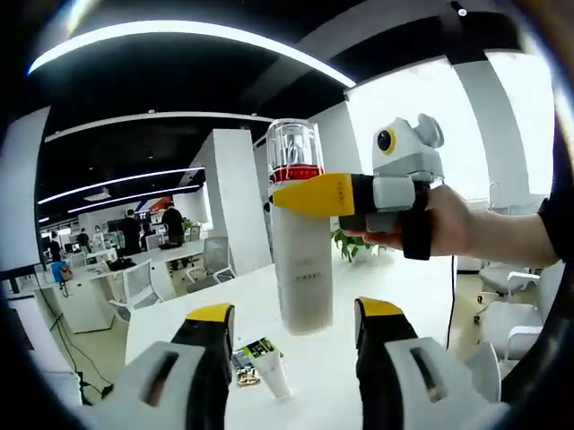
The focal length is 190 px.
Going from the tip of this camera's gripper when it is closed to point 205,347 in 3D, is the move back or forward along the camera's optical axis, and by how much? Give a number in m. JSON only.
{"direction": "back", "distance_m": 0.067}

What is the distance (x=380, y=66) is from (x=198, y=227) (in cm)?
441.2

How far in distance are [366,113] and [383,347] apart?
289.7cm

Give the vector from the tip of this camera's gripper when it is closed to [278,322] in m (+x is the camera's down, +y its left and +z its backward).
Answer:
(0.362, 0.044, -0.521)

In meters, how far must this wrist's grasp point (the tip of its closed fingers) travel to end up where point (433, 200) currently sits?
0.16

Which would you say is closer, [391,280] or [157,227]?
[391,280]

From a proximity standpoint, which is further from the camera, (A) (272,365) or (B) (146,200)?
(B) (146,200)

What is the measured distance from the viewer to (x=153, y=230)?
10.930ft

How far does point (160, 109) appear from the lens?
1.94m

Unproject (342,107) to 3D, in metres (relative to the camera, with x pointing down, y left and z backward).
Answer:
(-1.655, -0.796, -2.509)

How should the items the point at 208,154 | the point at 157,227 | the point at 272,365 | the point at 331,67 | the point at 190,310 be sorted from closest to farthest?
the point at 272,365, the point at 190,310, the point at 331,67, the point at 208,154, the point at 157,227

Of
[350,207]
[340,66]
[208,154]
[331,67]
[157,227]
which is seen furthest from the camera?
[157,227]

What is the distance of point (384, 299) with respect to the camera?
0.64m

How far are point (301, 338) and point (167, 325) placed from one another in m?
0.61

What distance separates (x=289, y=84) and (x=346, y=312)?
9.333 ft

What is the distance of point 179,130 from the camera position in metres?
2.68

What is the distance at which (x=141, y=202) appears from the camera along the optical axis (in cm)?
428.0

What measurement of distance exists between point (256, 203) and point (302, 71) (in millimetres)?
2262

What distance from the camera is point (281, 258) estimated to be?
12.6cm

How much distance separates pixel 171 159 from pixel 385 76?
15.300 ft

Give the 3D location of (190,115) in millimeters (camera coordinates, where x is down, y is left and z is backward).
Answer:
(-1468, 1467, -2210)

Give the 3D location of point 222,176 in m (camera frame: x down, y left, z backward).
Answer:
(-0.624, 1.082, -2.846)

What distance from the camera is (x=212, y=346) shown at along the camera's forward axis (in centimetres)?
6.0

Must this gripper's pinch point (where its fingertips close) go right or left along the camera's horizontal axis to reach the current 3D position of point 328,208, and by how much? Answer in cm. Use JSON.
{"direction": "right", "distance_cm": 2.6}

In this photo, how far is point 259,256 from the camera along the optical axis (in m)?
3.21

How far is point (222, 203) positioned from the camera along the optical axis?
284.4 centimetres

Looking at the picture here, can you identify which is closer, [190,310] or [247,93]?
[190,310]
